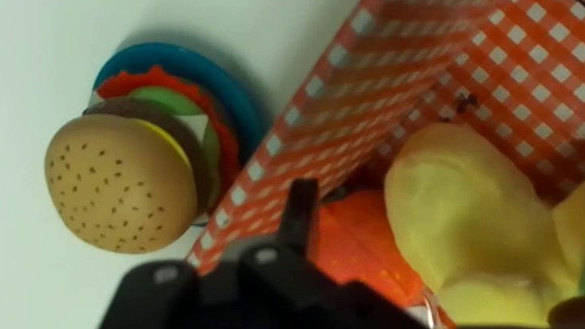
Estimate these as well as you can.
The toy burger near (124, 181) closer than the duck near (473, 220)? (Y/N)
N
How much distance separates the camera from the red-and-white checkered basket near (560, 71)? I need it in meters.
0.195
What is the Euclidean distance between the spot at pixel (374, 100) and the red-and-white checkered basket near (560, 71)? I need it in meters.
0.072
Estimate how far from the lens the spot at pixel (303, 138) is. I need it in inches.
6.3
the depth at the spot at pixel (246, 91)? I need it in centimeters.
27.2
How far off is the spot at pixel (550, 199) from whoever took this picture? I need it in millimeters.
215
